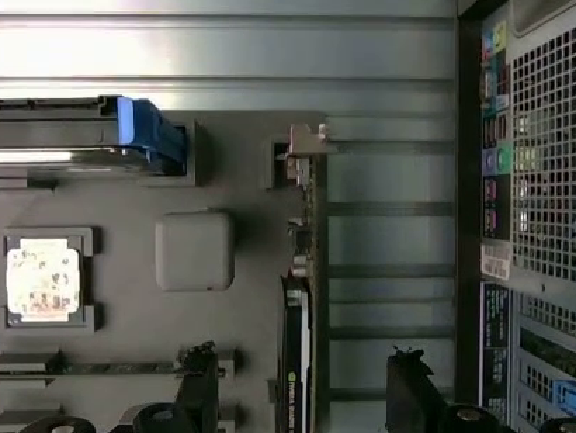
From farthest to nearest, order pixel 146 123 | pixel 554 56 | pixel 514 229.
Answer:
pixel 514 229, pixel 554 56, pixel 146 123

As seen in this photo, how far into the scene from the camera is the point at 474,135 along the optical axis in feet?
1.110

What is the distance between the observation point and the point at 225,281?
0.684 feet

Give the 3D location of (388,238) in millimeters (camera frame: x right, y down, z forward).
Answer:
(64, 14, 355)

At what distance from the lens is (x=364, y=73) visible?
13.79 inches

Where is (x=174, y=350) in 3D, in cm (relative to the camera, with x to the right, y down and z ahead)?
(-7.1, 8.4, 34.6)

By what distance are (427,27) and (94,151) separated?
241mm

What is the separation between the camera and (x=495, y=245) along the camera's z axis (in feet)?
1.058

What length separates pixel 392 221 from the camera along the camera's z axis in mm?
355

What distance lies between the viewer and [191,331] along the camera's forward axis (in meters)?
0.347

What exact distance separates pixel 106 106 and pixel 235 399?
0.726 feet

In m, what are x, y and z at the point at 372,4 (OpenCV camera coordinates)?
(0.054, -0.134, 0.348)

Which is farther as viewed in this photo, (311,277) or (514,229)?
(514,229)

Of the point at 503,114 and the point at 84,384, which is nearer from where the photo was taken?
the point at 503,114

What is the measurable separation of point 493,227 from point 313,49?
0.154 metres

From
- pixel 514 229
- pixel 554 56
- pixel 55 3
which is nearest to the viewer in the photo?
pixel 554 56

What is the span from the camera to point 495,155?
0.321 meters

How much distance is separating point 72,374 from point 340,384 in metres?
0.164

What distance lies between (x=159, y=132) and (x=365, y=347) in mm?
205

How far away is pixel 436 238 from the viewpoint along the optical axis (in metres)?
0.356

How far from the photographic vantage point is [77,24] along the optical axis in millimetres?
343

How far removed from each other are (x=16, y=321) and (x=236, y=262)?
0.138 m
